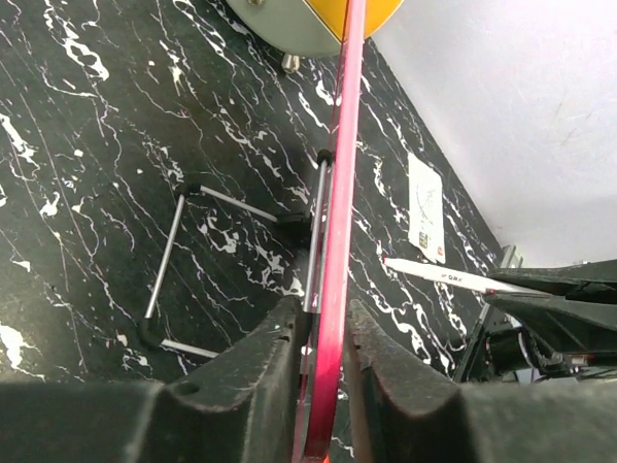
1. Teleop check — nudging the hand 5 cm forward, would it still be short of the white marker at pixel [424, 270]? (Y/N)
Y
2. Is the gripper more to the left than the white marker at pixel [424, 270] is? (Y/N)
Y
